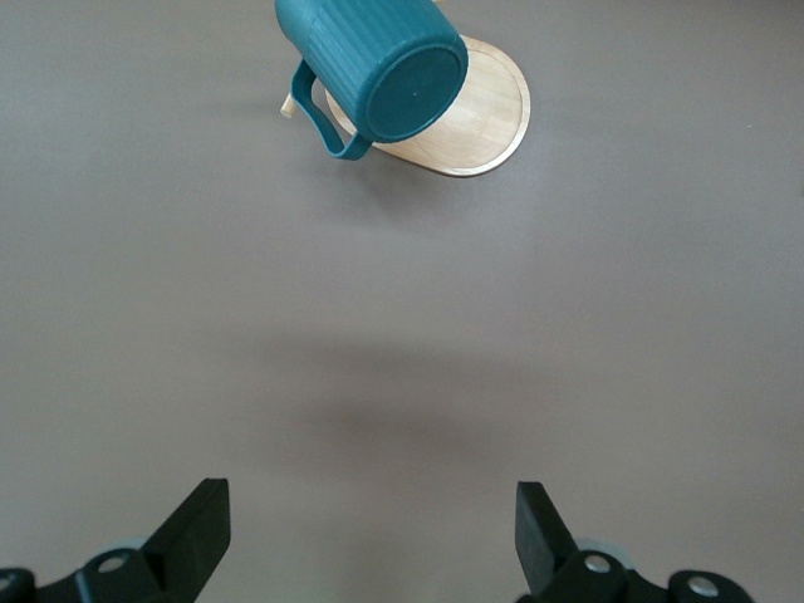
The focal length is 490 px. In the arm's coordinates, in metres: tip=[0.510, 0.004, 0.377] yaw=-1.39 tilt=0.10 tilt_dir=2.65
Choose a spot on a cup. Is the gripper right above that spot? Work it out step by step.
Cup: pixel (376, 69)
Where the gripper would land: (418, 305)
Offset right in the picture ≈ -0.009 m
Offset up in the picture ≈ 0.170 m
Picture right, in the arm's axes = (cos(yaw), sin(yaw)) = (cos(-1.39), sin(-1.39)) = (0.180, -0.984)
Picture up, in the arm's axes = (-sin(yaw), cos(yaw)) = (0.984, 0.180)
Move = offset right × picture right + offset up × picture up = -0.009 × (0.180, -0.984) + 0.170 × (0.984, 0.180) = (0.166, 0.039) m
Target = tip + move = (0.510, 0.004) + (0.166, 0.039) = (0.676, 0.043) m
Length of the move = √(0.166² + 0.039²) = 0.171 m
Lined up (within 0.02 m)? 0.171 ≥ 0.02, so no
